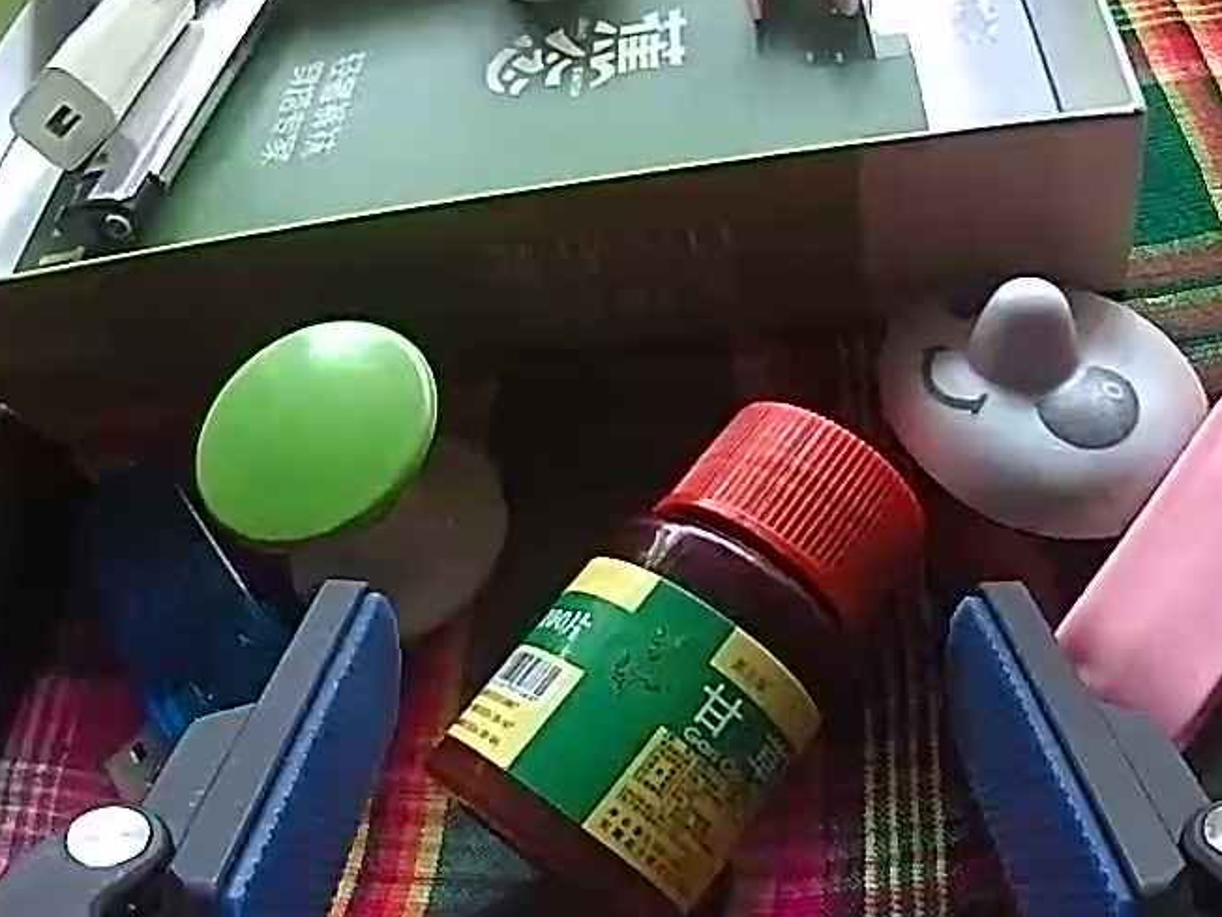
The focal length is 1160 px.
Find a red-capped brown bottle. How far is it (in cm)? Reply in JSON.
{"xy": [690, 683], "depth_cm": 11.0}
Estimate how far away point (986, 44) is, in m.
0.20
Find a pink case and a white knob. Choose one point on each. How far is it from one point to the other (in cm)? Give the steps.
Pink case: at (1215, 552), depth ≈ 11.0 cm
White knob: at (1037, 374), depth ≈ 12.7 cm
Difference in the image plane ≈ 2.4 cm
Depth difference = 12.7 − 11.0 = 1.7 cm
Straight-line distance = √(difference in the image plane² + depth difference²) = √(2.4² + 1.7²) = 2.9 cm
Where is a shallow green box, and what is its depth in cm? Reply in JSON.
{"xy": [1028, 205], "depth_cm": 14.5}
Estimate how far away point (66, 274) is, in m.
0.16
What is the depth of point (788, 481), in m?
0.12
